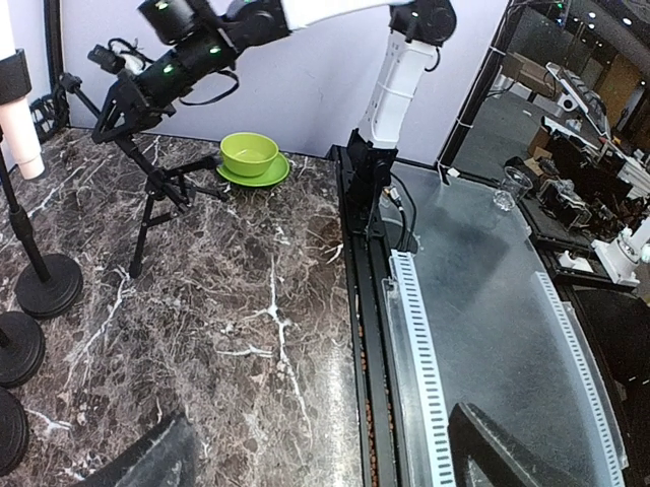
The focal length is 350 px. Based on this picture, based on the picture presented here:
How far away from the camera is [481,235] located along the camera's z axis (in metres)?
0.717

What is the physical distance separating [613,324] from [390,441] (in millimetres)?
689

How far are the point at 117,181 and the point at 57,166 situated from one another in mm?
160

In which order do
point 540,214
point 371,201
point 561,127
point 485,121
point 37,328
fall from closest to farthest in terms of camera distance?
point 37,328 → point 371,201 → point 540,214 → point 561,127 → point 485,121

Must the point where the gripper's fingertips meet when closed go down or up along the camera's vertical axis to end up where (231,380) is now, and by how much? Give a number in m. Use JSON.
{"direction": "down", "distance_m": 0.109}

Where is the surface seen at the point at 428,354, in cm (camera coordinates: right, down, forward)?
(16.3, 16.0, 47.6)

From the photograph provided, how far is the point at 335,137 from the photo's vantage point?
821mm

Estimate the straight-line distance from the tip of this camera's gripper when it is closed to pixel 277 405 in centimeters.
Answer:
32.2

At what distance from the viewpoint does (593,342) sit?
1.864 feet

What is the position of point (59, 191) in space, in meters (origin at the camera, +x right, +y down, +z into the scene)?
(-0.481, -0.101, 0.525)

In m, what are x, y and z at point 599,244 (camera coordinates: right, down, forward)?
(0.816, -0.004, 0.775)

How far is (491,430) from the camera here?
71 mm

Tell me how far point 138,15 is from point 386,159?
62.0 cm

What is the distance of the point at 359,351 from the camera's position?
1.500 feet

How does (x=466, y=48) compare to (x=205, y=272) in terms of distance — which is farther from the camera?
(x=466, y=48)

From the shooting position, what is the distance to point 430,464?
1.175ft

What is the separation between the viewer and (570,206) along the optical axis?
2499 millimetres

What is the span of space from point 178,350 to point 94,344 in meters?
0.112

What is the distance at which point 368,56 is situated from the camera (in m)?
0.673

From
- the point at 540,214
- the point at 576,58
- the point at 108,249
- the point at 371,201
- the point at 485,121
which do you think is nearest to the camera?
the point at 108,249

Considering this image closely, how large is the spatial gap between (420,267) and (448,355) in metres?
0.174

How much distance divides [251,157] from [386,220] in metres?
0.296

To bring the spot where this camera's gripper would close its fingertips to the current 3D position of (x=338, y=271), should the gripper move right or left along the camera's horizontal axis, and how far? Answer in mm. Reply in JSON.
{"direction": "right", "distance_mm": 33}

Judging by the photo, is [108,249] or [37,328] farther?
[108,249]

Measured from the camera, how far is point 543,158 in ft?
9.567

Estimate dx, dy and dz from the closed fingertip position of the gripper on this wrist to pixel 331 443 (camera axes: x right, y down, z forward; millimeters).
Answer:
(15, 177, 268)

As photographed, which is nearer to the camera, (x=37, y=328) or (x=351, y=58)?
(x=37, y=328)
